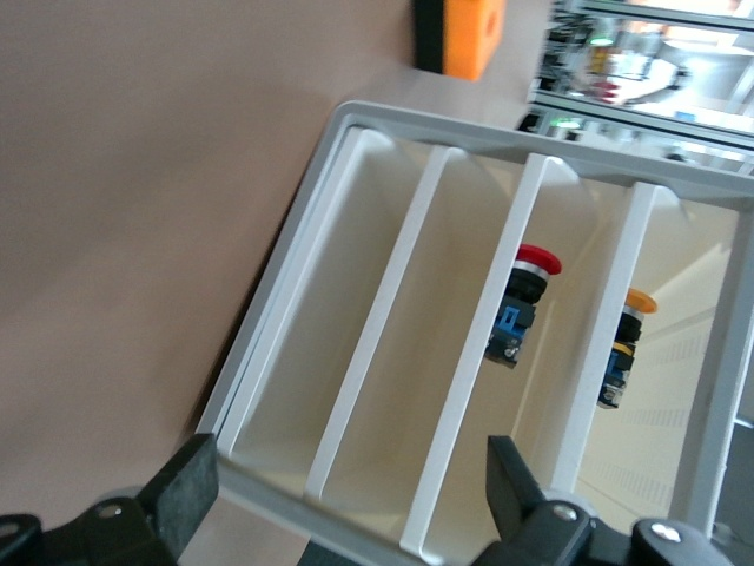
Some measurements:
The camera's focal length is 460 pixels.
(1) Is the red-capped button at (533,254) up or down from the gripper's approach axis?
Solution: up
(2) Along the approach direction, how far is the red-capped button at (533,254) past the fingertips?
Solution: roughly 5.6 in
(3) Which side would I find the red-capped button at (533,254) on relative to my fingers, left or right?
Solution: right
